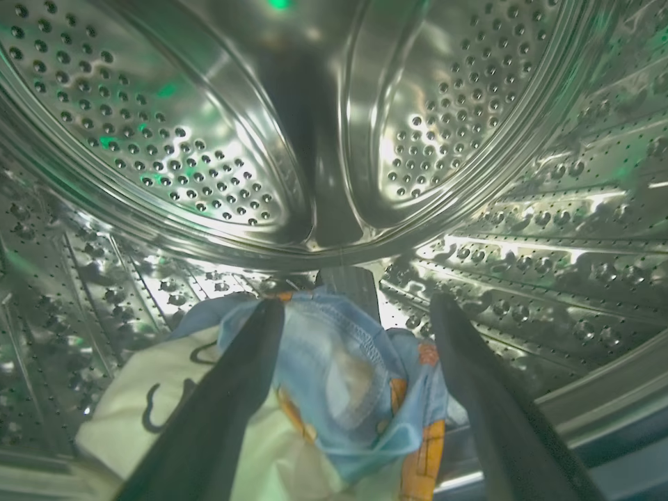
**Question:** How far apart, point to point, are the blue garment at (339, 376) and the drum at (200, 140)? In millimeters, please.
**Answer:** ~272 millimeters.

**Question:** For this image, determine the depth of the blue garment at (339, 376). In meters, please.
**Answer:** ~0.144 meters.

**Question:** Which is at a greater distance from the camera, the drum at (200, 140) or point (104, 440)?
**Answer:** The drum at (200, 140).

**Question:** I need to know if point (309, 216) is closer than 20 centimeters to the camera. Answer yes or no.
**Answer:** No.

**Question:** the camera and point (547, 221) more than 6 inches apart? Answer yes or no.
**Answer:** Yes.

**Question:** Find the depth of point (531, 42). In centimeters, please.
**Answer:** ~29.2 centimeters.

